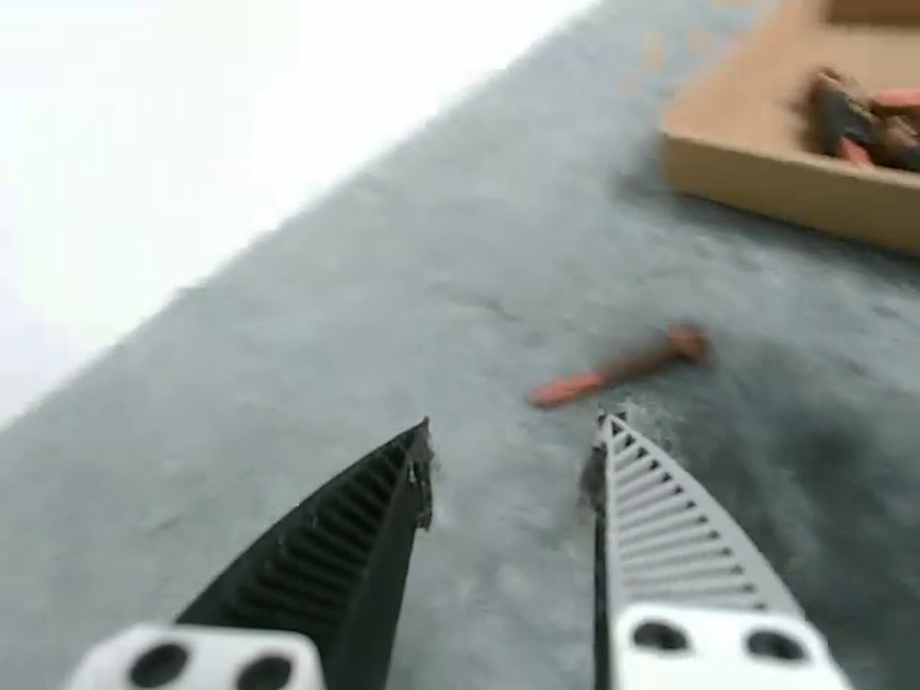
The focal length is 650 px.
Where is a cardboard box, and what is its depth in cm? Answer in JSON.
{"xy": [776, 180], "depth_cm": 27.5}
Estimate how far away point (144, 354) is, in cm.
41.1
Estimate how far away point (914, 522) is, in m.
0.21
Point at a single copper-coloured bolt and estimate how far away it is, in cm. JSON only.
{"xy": [618, 368], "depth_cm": 27.1}
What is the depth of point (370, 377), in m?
0.33
